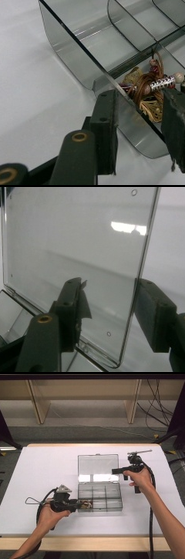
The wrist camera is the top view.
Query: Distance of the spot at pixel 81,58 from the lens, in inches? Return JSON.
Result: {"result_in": 4.7}
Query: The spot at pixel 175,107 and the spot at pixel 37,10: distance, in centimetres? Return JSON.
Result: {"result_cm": 15.8}
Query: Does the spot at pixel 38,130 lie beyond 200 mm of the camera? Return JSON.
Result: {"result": false}
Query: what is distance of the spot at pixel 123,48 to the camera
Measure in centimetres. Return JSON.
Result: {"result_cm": 16.9}
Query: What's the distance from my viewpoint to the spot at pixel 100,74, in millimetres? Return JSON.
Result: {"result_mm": 108}
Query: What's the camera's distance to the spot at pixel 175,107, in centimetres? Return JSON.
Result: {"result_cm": 7.0}
